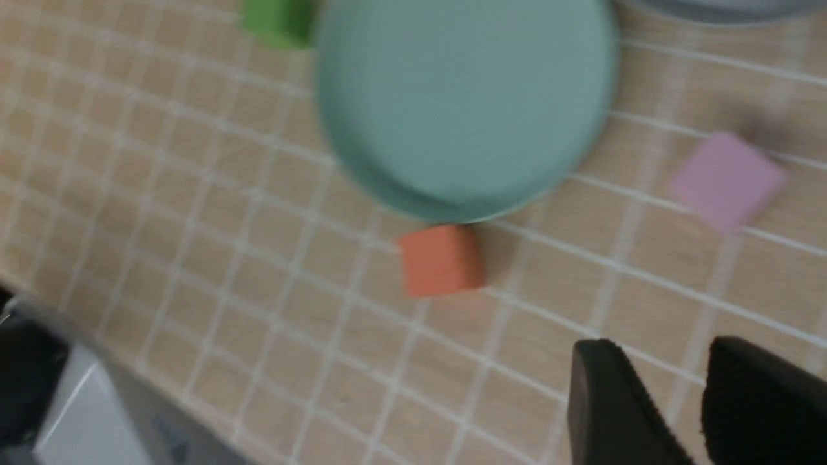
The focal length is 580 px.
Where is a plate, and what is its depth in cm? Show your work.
Pixel: (466, 82)
Endpoints: (319, 111), (607, 111)
Apparent span = 607 - 319 = 288 px
Real span ≈ 17.9 cm
Depth = focal length × real span / apparent span = 580 × 17.9 / 288 = 36.0 cm
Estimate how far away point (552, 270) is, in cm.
32.9
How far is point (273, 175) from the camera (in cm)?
41.1
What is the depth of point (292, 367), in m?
0.392
